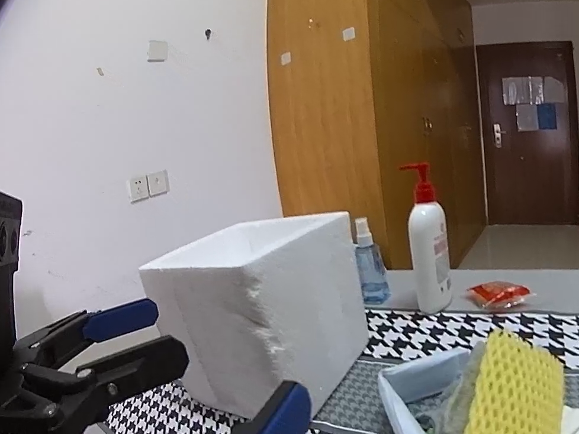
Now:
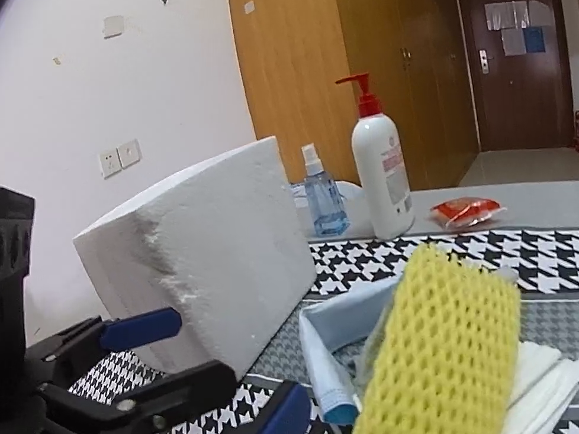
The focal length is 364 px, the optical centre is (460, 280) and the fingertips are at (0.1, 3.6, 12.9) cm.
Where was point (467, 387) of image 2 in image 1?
out of view
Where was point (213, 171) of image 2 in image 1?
[304, 239]
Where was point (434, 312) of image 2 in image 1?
[510, 380]
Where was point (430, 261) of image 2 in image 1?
[505, 342]
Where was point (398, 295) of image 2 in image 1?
[483, 366]
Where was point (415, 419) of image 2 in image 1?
out of view
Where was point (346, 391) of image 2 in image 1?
out of view
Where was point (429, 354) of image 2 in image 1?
[508, 410]
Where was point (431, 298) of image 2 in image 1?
[506, 370]
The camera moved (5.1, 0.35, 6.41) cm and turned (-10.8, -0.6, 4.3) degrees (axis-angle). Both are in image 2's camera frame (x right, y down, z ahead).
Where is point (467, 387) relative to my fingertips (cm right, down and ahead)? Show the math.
Match in image 1: out of view, so can't triangulate
Estimated depth ~ 16.2 cm
Right of the camera = (x - centre x) * depth / focal length = (467 - 460) * 16.2 / 364 = 0.3 cm
Down from the camera = (y - centre y) * depth / focal length = (387 - 280) * 16.2 / 364 = 4.8 cm
Offset = (right, down, depth) - fingertips = (0.3, 4.8, 16.2) - (0.1, 3.6, 12.9) = (0.2, 1.2, 3.3) cm
Would the fingertips close on that exact spot? no
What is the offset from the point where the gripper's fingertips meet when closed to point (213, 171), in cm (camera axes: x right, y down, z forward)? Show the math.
Match in image 1: (304, 239)
Lens distortion: too large to triangulate
Estimated depth ~ 22.0 cm
Right of the camera ~ -18.7 cm
Down from the camera ~ -8.3 cm
Offset = (right, down, depth) - fingertips = (-18.7, -8.3, 22.0) - (0.1, 3.6, 12.9) = (-18.8, -11.9, 9.1) cm
Would the fingertips close on that exact spot? no
